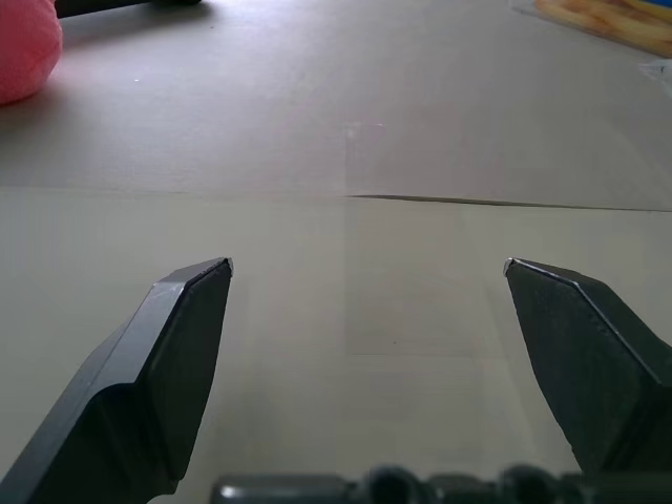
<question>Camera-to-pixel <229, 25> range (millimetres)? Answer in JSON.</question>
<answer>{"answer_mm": 269}</answer>
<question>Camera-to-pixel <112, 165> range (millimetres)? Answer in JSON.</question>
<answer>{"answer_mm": 161}</answer>
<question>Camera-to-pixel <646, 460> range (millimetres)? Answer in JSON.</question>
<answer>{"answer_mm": 61}</answer>
